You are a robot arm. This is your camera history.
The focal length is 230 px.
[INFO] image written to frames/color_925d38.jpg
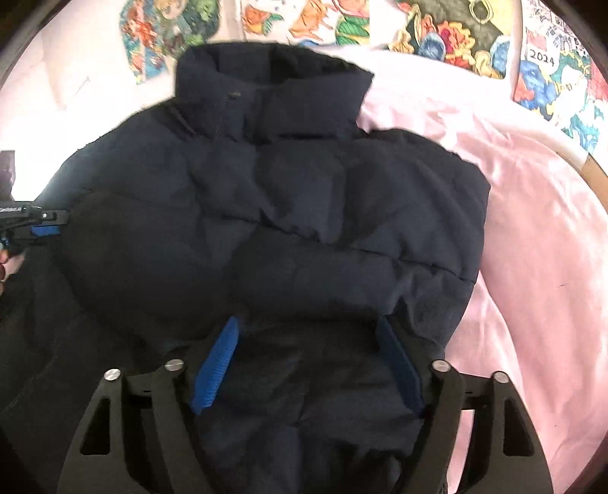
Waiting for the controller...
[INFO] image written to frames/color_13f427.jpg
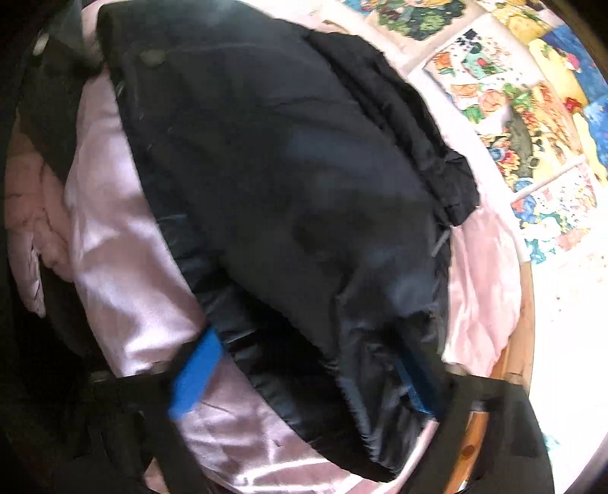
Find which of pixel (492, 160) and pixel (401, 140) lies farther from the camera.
pixel (492, 160)
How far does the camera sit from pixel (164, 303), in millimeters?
137
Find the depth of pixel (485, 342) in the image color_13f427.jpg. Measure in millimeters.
348
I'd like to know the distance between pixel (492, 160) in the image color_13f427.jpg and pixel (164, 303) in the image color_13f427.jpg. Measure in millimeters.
896
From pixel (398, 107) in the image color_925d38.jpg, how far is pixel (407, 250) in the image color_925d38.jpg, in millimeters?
278
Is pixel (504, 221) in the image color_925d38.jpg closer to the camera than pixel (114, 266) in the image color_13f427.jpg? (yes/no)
No.
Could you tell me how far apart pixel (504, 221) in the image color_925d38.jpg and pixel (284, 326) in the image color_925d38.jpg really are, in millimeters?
227
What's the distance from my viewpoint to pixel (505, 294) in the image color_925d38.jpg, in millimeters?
142
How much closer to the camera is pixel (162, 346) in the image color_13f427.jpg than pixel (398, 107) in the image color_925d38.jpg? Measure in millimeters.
155
